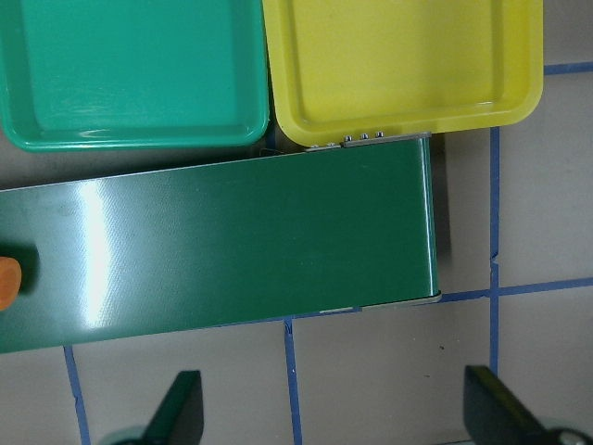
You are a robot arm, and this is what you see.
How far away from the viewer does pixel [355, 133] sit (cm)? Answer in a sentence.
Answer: Seen from the camera, pixel [355, 133] lies at a depth of 42.0 centimetres.
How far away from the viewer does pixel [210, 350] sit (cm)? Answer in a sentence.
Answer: Seen from the camera, pixel [210, 350] lies at a depth of 48.3 centimetres.
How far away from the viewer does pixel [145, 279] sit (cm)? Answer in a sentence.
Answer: Seen from the camera, pixel [145, 279] lies at a depth of 39.3 centimetres.
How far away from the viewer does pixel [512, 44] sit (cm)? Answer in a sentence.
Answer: Seen from the camera, pixel [512, 44] lies at a depth of 42.6 centimetres.
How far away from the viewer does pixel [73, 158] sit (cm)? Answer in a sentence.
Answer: Seen from the camera, pixel [73, 158] lies at a depth of 43.6 centimetres.
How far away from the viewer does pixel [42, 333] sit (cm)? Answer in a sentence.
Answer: Seen from the camera, pixel [42, 333] lies at a depth of 39.5 centimetres.
